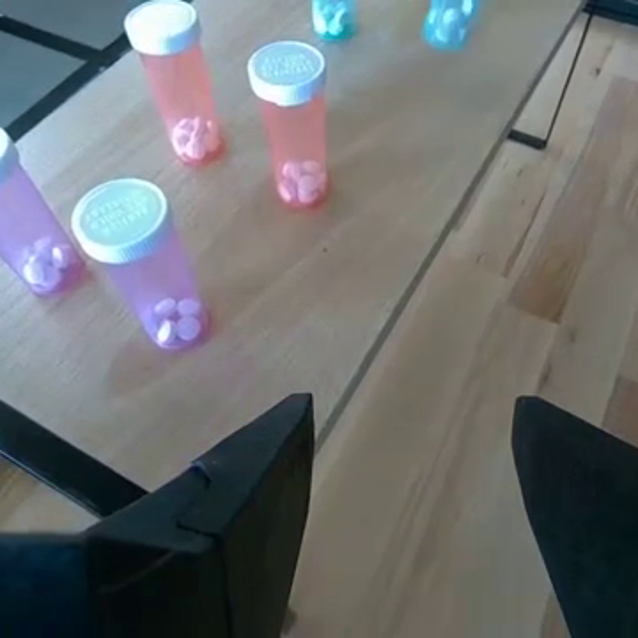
Tell me the distance from the viewpoint to the pale blue-green bottle @ <335, 29>. I need it in centimeters.
Answer: 30.3
From this vantage point, how far off is the cap @ <287, 62>? I need it in centimeters.
Answer: 19.7
Quick check: width of the cap @ <287, 62>? I need it in centimeters.
Answer: 2.6
